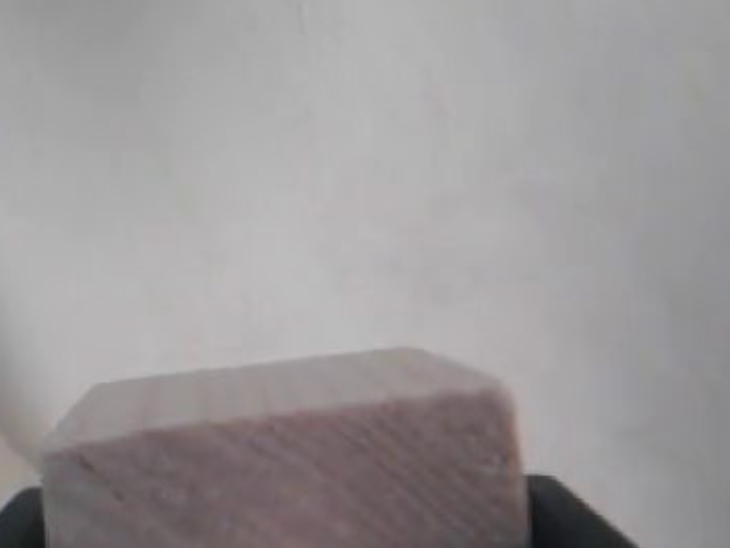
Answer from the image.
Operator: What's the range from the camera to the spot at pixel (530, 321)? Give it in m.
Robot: approximately 0.227 m
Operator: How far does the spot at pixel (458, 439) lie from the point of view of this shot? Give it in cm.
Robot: approximately 10.0 cm
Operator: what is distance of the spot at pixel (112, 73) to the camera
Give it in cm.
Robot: approximately 22.9 cm
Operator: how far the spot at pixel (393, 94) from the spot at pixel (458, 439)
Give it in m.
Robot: approximately 0.140 m
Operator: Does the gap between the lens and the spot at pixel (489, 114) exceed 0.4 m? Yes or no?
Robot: no
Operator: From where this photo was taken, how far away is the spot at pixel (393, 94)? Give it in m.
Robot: approximately 0.228 m
